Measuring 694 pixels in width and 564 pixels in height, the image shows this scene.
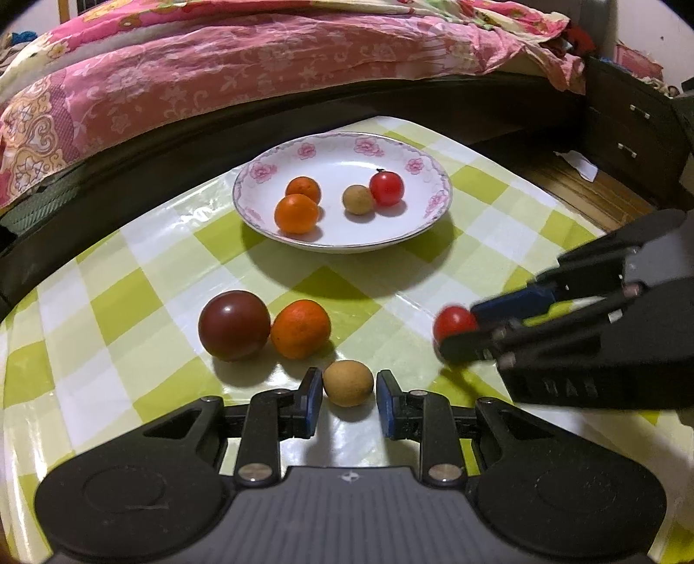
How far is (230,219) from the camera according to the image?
0.265 m

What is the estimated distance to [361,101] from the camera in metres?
0.365

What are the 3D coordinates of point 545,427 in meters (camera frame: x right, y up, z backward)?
(0.053, -0.034, -0.070)

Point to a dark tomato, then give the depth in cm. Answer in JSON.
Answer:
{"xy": [234, 326], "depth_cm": 16.2}

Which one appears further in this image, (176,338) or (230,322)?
(176,338)

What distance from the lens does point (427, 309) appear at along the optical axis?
21.0cm

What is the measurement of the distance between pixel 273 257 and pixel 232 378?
0.333 ft

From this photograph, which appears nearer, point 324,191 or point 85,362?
point 85,362

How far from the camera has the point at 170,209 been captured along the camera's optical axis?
264 millimetres

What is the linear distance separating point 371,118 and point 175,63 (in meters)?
0.262

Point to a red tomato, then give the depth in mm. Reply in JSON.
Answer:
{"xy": [387, 188], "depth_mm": 251}

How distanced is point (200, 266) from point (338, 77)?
11.39 inches

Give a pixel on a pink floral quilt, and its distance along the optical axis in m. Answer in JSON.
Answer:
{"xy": [216, 65], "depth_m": 0.239}

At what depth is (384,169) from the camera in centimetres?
29.8

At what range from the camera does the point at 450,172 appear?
1.040 feet

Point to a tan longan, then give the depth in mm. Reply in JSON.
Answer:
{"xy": [348, 383], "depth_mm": 149}

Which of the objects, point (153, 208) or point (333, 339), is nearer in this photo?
point (333, 339)

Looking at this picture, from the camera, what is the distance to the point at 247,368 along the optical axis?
7.07 inches

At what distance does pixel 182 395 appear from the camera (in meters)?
0.165

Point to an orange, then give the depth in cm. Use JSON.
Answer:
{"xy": [300, 329], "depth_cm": 16.8}

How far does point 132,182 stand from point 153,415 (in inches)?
8.79

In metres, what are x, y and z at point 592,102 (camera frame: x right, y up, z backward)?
(1.020, 0.829, -0.858)

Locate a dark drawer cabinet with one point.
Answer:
(624,130)
